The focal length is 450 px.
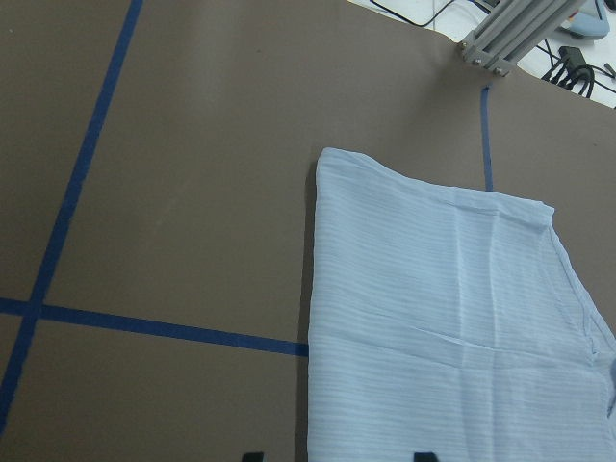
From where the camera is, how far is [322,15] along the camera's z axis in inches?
19.68

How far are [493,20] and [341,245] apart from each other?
1.080 ft

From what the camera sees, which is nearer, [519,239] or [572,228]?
[519,239]

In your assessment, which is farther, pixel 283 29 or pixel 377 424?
pixel 283 29

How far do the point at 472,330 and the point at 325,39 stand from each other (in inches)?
13.32

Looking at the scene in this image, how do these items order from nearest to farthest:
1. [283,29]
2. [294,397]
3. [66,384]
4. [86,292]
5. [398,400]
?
[66,384], [86,292], [294,397], [398,400], [283,29]

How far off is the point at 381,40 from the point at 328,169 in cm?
19.7

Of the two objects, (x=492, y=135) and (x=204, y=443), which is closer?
(x=204, y=443)

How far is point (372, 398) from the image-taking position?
36.5cm

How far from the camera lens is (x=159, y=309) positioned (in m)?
0.333

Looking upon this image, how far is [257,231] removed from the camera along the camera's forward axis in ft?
1.253

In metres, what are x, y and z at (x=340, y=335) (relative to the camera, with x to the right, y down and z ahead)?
(0.026, 0.085, 0.372)

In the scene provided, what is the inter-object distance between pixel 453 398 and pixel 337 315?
0.128 metres

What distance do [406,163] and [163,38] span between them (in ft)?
0.874

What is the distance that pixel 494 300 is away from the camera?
1.457ft

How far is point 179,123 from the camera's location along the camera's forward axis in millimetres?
392

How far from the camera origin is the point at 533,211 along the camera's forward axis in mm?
511

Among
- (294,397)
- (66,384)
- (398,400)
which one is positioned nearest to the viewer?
(66,384)

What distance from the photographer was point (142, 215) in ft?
1.157

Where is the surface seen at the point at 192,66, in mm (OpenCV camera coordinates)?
(-107, -155, 417)

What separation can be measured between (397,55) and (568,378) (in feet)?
1.287

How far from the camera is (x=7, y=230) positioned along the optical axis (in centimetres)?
31.5

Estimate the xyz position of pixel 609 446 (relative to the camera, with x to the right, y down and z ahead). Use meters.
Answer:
(0.295, 0.208, 0.434)
